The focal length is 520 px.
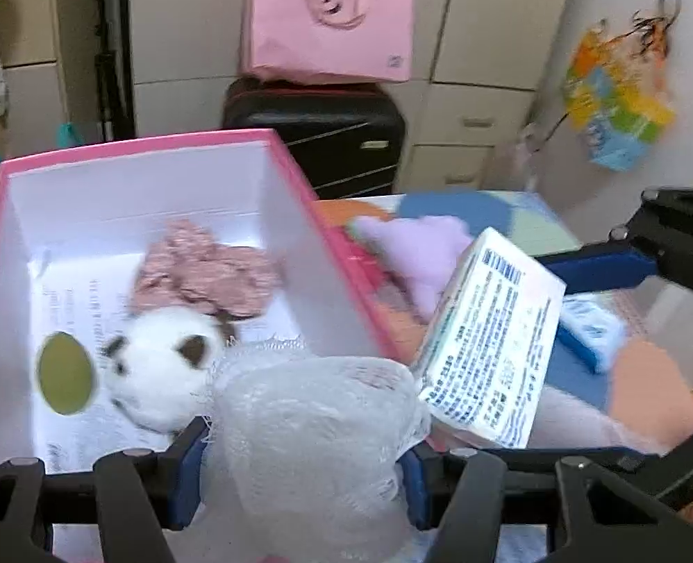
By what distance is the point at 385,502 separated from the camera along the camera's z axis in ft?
0.39

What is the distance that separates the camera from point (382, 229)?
0.43m

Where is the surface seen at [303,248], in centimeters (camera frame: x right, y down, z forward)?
(-2.8, -2.2, 34.2)

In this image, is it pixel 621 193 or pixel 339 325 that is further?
pixel 621 193

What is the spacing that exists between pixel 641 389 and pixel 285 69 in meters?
0.78

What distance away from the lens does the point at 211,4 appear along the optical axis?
0.89 m

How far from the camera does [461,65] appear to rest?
3.830 ft

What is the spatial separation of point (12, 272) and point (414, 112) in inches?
43.35

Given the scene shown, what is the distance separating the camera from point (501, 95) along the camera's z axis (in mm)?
1266

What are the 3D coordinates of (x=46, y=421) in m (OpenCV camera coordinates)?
(-0.188, 0.087, 0.278)

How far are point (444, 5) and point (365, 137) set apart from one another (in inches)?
15.77

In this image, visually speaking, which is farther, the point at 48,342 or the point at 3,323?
the point at 48,342

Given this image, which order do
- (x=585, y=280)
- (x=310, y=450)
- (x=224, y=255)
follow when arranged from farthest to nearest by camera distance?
(x=224, y=255) → (x=585, y=280) → (x=310, y=450)

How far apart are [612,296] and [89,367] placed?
1.559 feet

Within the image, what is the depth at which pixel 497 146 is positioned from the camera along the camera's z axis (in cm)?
137.9

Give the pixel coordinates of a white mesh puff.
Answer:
[313, 435]

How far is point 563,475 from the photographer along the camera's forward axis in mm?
89

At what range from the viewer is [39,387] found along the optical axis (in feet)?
0.90
